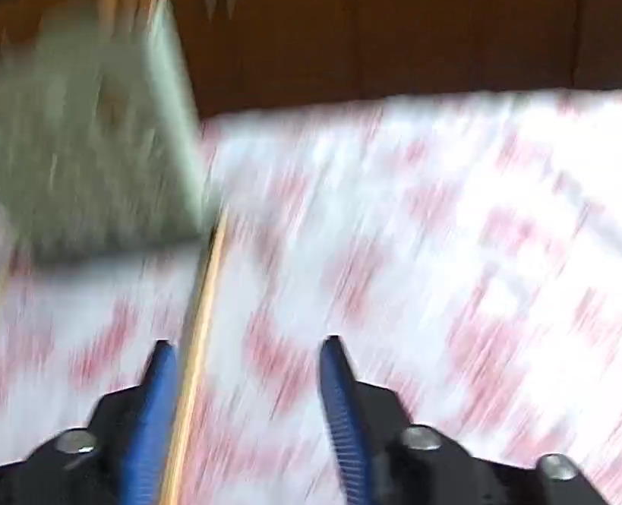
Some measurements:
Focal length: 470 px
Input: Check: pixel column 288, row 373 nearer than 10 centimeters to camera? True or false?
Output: false
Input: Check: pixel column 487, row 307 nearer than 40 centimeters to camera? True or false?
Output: true
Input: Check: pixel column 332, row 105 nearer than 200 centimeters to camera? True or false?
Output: true
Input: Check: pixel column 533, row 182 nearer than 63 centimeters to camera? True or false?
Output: true
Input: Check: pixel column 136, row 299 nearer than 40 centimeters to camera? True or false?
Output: true
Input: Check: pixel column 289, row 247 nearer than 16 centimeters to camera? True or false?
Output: false
